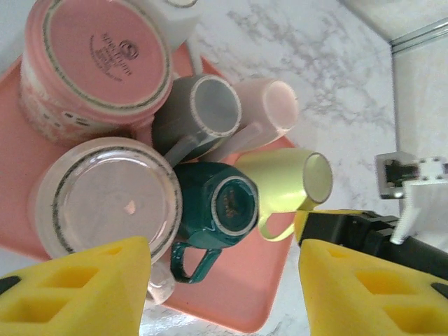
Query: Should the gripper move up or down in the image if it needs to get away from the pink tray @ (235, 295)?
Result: up
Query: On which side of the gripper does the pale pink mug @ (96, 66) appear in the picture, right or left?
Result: left
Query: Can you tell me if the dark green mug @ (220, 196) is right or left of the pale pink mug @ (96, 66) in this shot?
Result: right
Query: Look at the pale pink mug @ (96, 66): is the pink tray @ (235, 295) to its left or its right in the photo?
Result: right
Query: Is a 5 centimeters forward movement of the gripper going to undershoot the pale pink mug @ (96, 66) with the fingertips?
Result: yes
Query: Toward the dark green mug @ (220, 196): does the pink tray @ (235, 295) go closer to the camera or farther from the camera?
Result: closer
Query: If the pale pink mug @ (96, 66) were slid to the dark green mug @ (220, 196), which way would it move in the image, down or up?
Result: down
